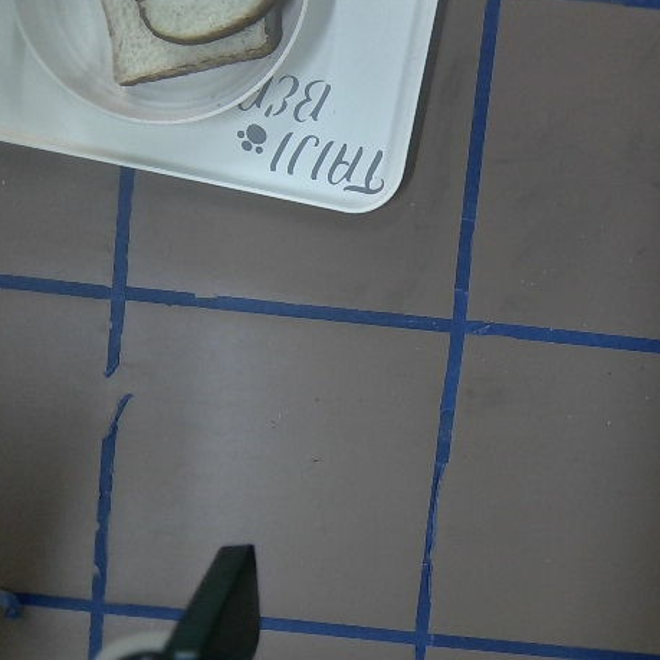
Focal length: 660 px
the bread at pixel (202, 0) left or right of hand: left
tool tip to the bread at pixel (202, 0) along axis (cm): 30
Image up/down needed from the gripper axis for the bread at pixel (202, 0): up
